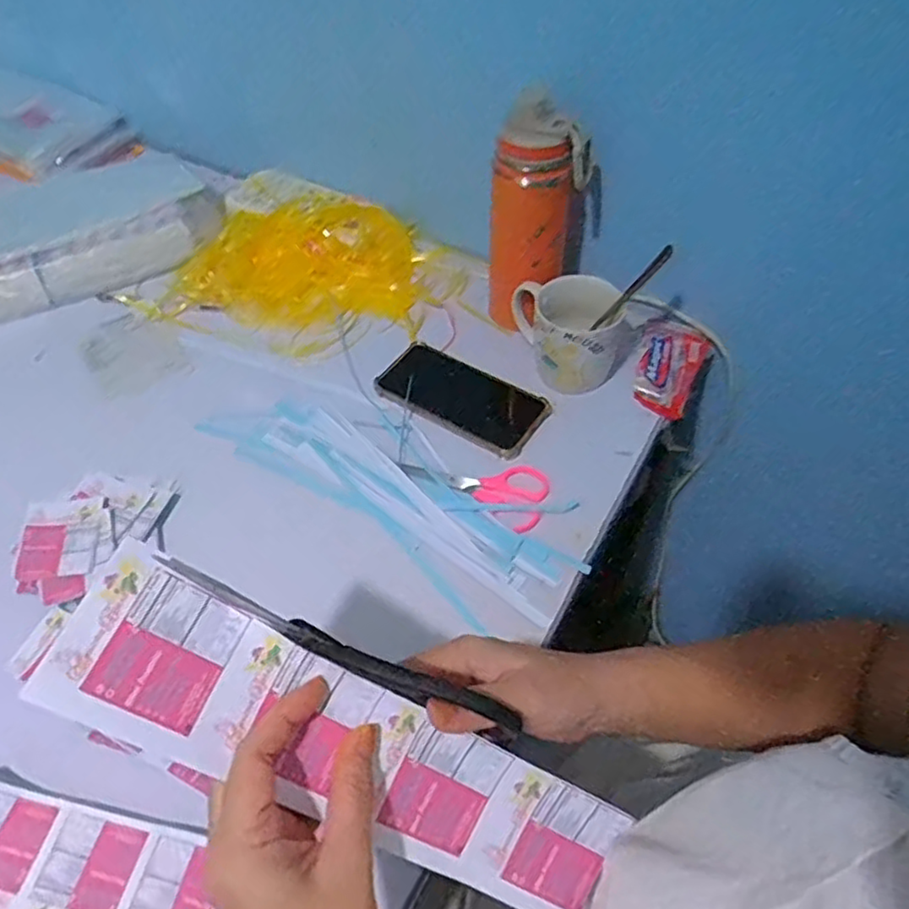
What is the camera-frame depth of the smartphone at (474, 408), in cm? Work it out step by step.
Edges: (393, 361), (532, 435)
Real size across the view ~ 15.4 cm
Size in the image = sqrt((532 - 393)**2 + (435 - 361)**2) = 157 px
Focal length ~ 670 px
Distance from the camera = focal length * real size / size in the image = 670 * 15.4 / 157 = 65.7 cm
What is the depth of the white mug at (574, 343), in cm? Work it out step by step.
Edges: (569, 275), (569, 395)
Real size across the view ~ 11.8 cm
Size in the image = 395 - 275 = 120 px
Distance from the camera = focal length * real size / size in the image = 670 * 11.8 / 120 = 65.9 cm
